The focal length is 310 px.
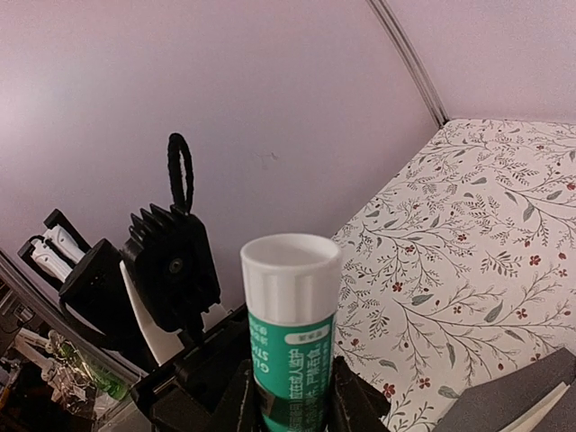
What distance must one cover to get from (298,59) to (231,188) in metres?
0.305

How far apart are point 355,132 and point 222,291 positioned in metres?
0.463

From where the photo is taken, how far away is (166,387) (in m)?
0.134

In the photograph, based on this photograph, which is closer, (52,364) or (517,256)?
(517,256)

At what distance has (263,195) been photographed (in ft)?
2.079

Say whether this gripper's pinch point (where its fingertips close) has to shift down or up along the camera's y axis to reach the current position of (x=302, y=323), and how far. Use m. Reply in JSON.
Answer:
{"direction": "up", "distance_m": 0.028}

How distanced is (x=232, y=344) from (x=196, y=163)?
48.2 centimetres

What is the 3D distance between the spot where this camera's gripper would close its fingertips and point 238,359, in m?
0.066

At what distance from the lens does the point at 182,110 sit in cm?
53.7

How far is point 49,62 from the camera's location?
1.358 feet

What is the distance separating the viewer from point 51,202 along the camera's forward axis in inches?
18.84

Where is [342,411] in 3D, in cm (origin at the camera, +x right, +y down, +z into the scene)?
(1.3, 4.7, 6.2)

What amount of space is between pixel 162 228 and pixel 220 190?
493 mm

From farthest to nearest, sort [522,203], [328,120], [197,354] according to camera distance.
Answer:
[328,120]
[522,203]
[197,354]

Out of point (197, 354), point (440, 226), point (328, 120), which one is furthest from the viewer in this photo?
point (328, 120)

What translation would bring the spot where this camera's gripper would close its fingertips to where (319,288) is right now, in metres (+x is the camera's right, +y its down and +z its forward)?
(0.005, -0.036, -0.028)

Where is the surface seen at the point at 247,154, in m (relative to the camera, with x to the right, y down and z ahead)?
(-0.084, -0.120, 0.603)

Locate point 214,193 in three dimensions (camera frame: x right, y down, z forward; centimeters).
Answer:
(-14.7, -4.2, 59.6)

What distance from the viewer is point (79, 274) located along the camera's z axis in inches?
6.62

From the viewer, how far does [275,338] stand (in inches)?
2.66

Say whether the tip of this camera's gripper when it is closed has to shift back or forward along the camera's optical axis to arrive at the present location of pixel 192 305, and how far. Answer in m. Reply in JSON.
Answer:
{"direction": "forward", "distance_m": 0.044}

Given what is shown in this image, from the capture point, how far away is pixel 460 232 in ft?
1.409

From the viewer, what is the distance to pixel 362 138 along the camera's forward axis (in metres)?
0.687

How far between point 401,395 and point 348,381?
30.4 cm

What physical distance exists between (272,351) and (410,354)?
13.44 inches

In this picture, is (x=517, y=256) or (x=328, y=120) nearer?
(x=517, y=256)

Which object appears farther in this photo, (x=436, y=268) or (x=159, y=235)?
(x=436, y=268)
